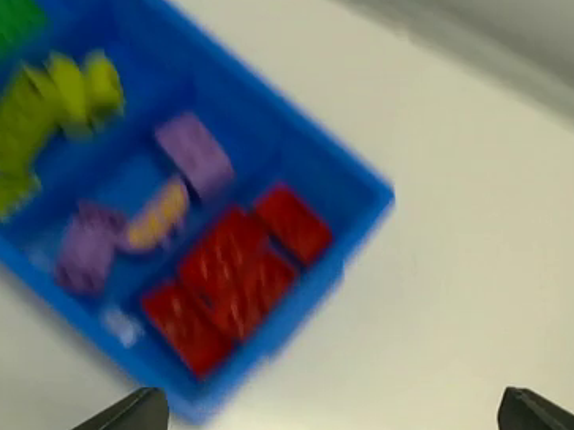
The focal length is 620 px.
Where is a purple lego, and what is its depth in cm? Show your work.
Location: (185, 139)
Opposite edges: (171, 120), (222, 187)
Apparent span = √((222 − 171)² + (187 − 120)²) = 84 px
Real span ≈ 5.8 cm
Distance = focal length × real span / apparent span = 620 × 5.8 / 84 = 42.8 cm
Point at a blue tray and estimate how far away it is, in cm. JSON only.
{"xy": [176, 70], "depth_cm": 45.0}
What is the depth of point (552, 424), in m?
0.11
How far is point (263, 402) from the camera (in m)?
0.44
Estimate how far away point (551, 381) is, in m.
0.49
